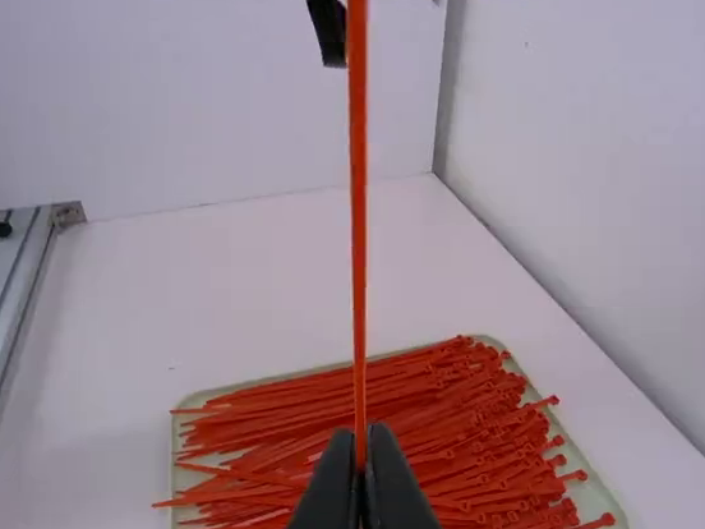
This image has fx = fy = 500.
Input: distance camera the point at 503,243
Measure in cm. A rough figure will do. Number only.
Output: 81
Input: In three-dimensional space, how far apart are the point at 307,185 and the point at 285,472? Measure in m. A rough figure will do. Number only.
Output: 0.55
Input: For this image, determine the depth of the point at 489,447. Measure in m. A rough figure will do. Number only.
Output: 0.47
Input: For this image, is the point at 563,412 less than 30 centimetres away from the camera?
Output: no
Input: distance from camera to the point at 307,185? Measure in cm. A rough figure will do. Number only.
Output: 90
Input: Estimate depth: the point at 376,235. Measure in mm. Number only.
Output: 793
